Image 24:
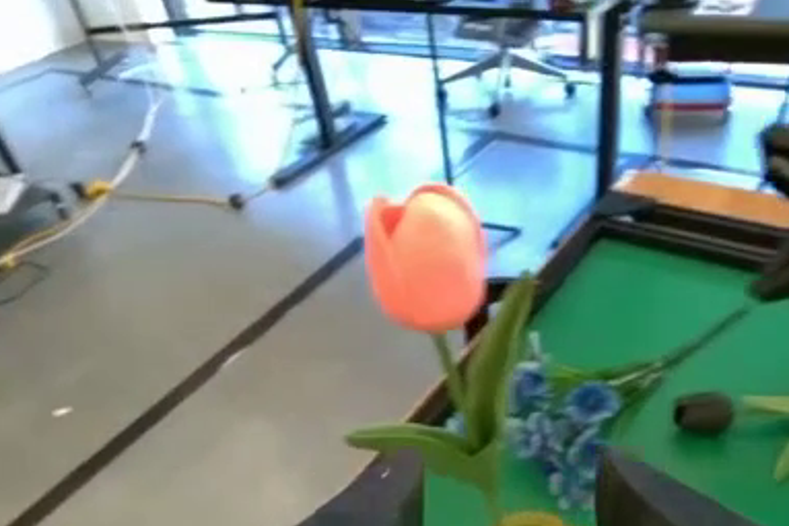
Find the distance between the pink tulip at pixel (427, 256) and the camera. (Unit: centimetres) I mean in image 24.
20.0 centimeters
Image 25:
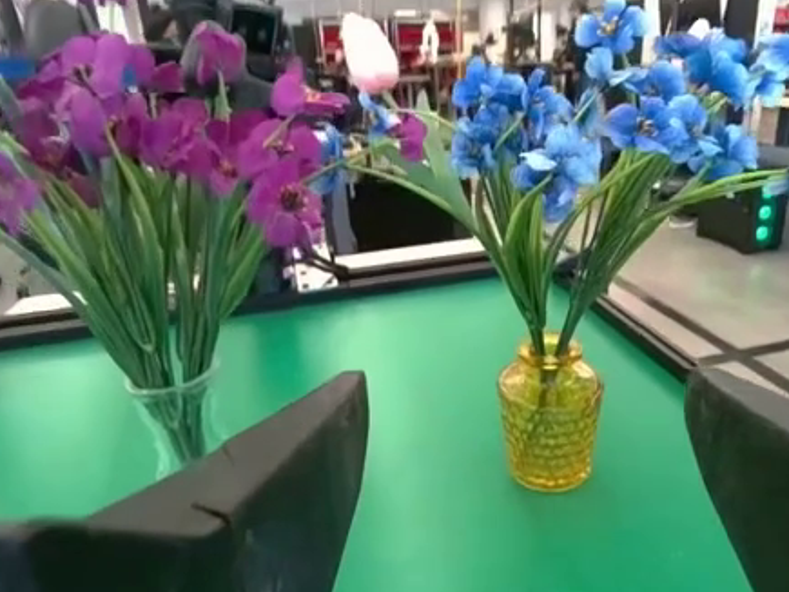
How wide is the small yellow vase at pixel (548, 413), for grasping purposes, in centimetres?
6.6 centimeters
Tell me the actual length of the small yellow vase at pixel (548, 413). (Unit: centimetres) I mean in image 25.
11.2 centimeters
